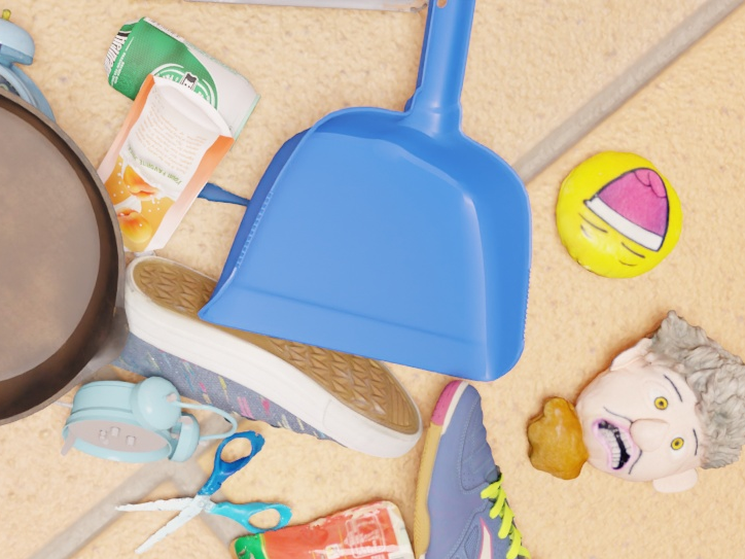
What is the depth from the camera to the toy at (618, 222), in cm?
68.9
